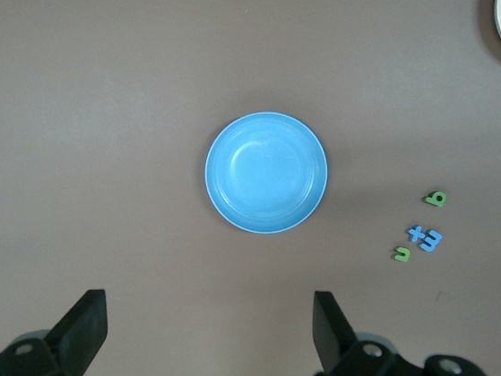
Suppose a fan blew on the blue plus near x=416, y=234 from the side that faces the centre of the picture. Which way would it get pushed, right or left?
[a] right
[b] left
a
Poking the blue plus so it moves away from the image's vertical centre line: right or left side?
[a] right
[b] left
b
